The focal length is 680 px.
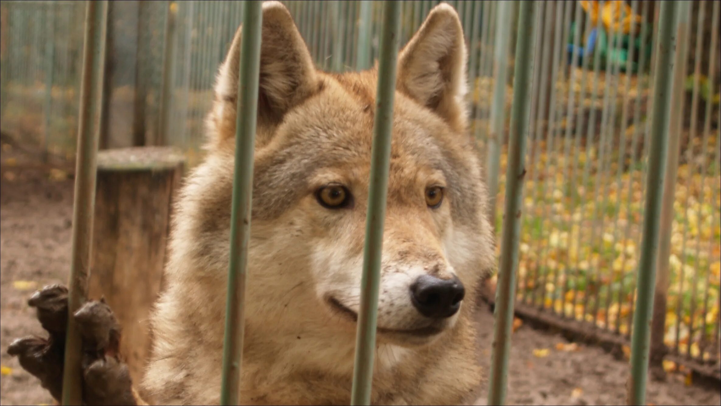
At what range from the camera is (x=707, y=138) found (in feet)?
16.6

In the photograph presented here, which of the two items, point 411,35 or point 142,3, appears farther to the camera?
point 142,3

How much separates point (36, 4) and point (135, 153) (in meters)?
2.34

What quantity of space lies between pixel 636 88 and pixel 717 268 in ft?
5.79

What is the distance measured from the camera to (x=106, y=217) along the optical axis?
451 cm

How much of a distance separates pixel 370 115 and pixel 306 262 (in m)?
0.73

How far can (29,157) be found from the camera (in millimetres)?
6676

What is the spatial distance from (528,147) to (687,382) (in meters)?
2.75

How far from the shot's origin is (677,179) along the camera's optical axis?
22.5 feet

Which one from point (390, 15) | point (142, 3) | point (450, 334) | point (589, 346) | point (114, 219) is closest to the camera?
point (390, 15)

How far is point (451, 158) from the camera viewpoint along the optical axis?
3.16m

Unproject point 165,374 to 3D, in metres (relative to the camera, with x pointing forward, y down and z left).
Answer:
(2.96, 0.75, 0.85)

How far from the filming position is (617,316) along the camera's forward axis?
5.78 metres

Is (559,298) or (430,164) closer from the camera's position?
(430,164)

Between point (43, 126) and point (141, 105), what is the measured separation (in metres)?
1.22

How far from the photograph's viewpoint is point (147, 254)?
4.71 meters

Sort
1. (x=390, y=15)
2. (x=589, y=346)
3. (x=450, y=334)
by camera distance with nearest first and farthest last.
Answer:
(x=390, y=15)
(x=450, y=334)
(x=589, y=346)

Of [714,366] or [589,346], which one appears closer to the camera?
[714,366]

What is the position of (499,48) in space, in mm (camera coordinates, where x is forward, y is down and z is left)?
(6449, -1469, -1325)

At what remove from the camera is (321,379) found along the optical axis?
277 cm

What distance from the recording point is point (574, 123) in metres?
6.46

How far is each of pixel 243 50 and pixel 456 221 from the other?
5.77ft

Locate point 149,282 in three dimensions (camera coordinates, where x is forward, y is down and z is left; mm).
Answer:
(4746, 561, 1476)
